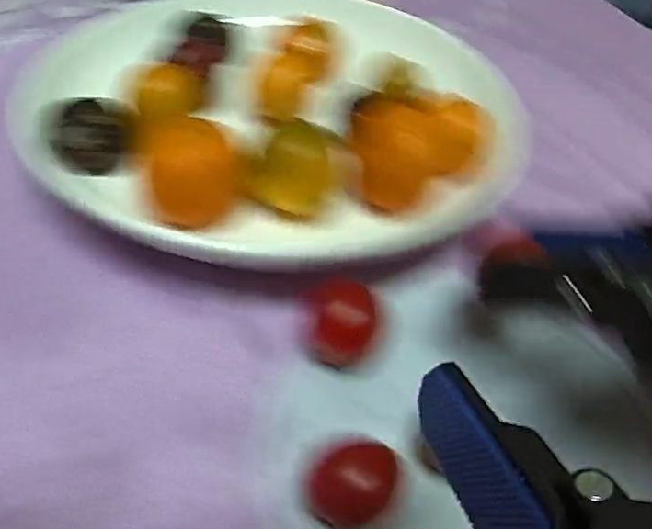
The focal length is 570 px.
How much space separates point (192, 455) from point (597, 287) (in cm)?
13.3

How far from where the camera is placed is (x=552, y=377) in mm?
211

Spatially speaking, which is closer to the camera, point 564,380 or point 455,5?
point 564,380

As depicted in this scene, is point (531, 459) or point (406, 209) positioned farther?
point (406, 209)

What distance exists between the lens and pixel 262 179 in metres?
0.226

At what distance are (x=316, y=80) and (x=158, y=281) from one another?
163 mm

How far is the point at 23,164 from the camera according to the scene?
9.99 inches

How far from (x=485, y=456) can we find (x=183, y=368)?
0.410 ft

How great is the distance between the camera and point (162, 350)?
196mm

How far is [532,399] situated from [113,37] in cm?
30.1

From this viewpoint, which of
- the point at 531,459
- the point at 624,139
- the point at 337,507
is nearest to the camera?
the point at 531,459

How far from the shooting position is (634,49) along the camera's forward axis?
436 mm

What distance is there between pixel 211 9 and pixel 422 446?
11.94 inches

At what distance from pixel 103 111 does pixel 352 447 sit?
0.609 ft

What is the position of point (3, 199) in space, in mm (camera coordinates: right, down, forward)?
(-152, -29, 235)

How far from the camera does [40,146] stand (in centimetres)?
21.8

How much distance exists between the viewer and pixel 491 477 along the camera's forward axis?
0.094 meters

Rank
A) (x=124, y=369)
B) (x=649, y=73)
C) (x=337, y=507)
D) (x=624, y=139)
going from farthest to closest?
(x=649, y=73), (x=624, y=139), (x=124, y=369), (x=337, y=507)

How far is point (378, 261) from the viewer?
23.9 cm

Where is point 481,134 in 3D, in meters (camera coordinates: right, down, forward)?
(0.073, -0.057, 0.250)

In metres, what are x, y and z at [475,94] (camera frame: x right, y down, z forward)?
(0.088, -0.092, 0.302)

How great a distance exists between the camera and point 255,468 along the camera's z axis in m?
0.173

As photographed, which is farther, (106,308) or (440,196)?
(440,196)
